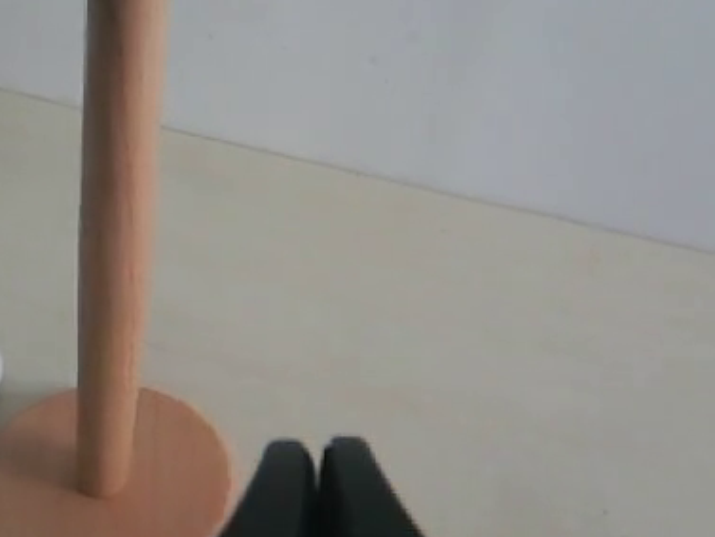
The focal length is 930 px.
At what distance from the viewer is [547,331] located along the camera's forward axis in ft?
2.082

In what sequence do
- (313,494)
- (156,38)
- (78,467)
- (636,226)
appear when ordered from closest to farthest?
(313,494) → (156,38) → (78,467) → (636,226)

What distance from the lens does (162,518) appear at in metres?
0.441

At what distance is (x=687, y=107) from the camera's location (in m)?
0.666

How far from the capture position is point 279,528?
92mm

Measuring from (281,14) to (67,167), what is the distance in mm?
194

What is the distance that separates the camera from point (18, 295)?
1.874 ft

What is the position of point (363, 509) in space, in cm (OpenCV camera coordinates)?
(0.1, 2.5, 9.7)

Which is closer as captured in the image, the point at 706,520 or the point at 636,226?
the point at 706,520

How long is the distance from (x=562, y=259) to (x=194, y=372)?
30.1 cm

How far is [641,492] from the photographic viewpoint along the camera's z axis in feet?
1.758

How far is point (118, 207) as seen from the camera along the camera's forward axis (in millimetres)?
332

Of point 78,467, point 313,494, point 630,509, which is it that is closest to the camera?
point 313,494

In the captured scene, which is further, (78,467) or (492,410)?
(492,410)

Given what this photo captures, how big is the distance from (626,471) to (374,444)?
14.7cm

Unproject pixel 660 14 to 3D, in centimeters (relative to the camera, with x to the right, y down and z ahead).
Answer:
(20.1, -16.8, 62.8)

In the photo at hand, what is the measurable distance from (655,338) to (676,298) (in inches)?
2.23

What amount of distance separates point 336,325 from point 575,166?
0.237m

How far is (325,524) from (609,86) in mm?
616

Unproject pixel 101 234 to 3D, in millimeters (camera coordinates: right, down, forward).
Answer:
(-94, -13, 340)

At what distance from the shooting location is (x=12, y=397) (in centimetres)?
50.9

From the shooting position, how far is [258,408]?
0.534 meters
